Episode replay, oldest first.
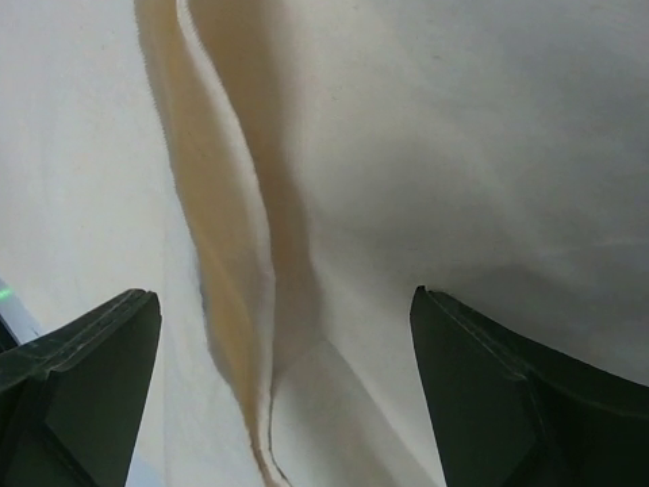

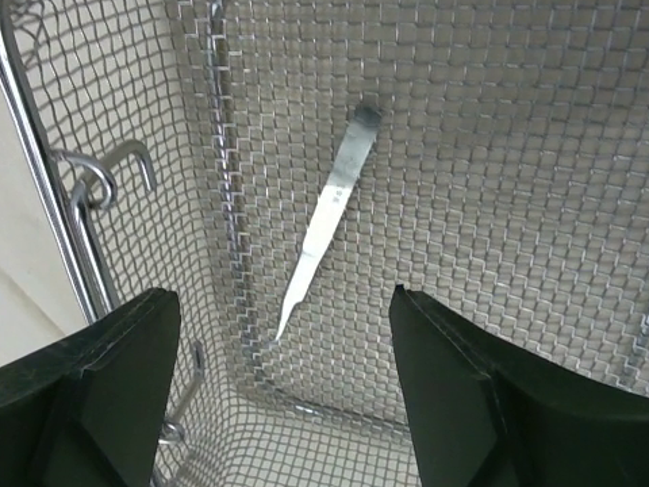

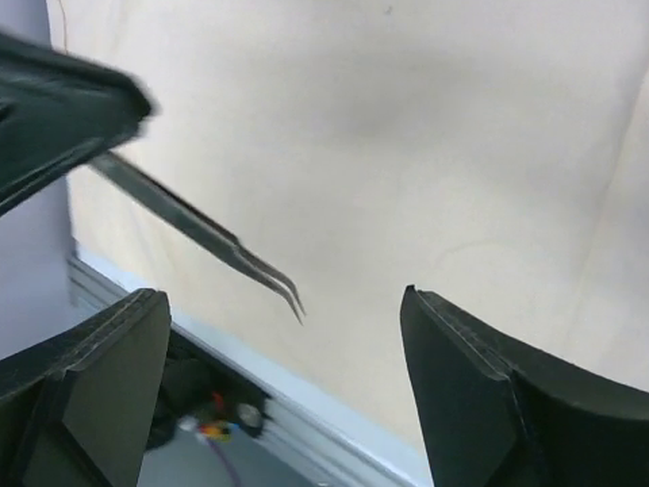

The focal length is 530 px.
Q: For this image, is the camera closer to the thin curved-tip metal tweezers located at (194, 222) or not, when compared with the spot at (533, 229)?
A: Yes.
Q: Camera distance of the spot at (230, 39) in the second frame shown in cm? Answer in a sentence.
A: From the lens, the spot at (230, 39) in the second frame shown is about 17.0 cm away.
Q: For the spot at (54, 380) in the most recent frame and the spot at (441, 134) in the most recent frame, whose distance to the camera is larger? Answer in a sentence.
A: Ranking the spot at (54, 380) in the most recent frame and the spot at (441, 134) in the most recent frame by depth, the farther comes out as the spot at (441, 134) in the most recent frame.
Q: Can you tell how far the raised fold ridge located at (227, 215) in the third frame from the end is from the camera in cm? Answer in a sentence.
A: The raised fold ridge located at (227, 215) in the third frame from the end is at a depth of 17.2 cm.
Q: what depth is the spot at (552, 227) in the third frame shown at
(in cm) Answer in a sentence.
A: Looking through the camera, the spot at (552, 227) in the third frame shown is about 32.8 cm away.
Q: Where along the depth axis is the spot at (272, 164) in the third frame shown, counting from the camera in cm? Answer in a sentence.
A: In camera coordinates, the spot at (272, 164) in the third frame shown has a depth of 44.8 cm.
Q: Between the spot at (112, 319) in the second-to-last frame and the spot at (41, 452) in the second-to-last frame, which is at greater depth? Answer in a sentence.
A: Between the spot at (112, 319) in the second-to-last frame and the spot at (41, 452) in the second-to-last frame, the greater distance from the camera belongs to the spot at (112, 319) in the second-to-last frame.
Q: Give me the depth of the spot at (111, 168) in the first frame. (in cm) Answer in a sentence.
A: Measured from the camera, the spot at (111, 168) in the first frame is 21.4 cm away.
